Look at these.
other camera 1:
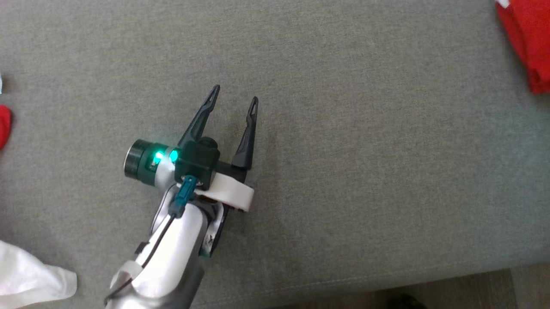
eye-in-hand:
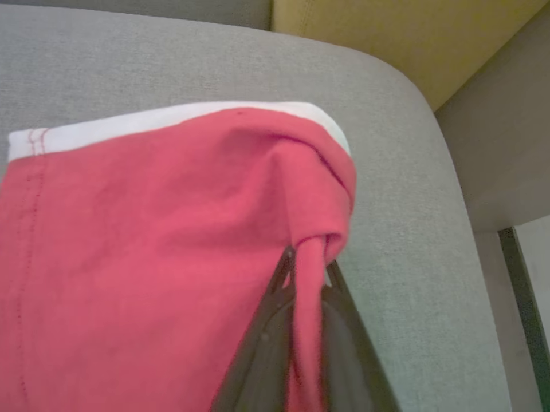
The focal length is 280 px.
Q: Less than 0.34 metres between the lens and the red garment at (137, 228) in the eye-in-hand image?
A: yes
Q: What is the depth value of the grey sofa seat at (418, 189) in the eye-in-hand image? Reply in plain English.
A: It's 0.235 metres away.
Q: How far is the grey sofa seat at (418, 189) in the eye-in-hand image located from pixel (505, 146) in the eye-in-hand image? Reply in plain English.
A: Somewhere around 0.269 metres.
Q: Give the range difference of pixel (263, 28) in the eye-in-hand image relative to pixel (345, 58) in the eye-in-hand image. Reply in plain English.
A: 0.122 metres more distance.
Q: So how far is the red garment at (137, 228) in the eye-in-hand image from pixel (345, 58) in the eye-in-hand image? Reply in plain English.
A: About 0.265 metres.
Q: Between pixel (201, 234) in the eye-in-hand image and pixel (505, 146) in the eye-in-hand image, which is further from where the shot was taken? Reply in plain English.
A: That's pixel (505, 146) in the eye-in-hand image.
